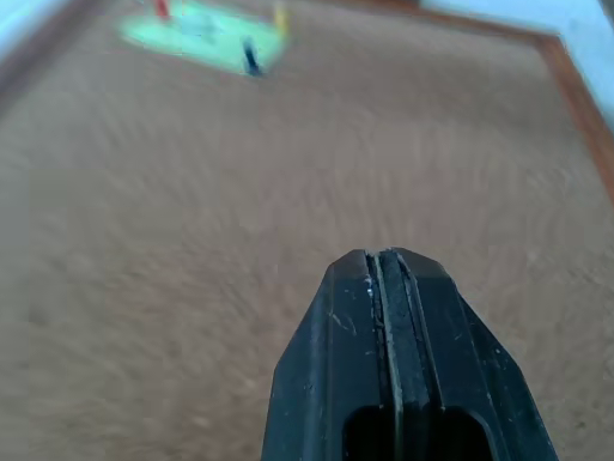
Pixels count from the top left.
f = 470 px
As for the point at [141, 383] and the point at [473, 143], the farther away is the point at [473, 143].
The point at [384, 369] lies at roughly 62 millimeters from the camera.
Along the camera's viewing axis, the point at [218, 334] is 151 millimeters out.
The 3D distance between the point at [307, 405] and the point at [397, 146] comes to 188 millimeters.
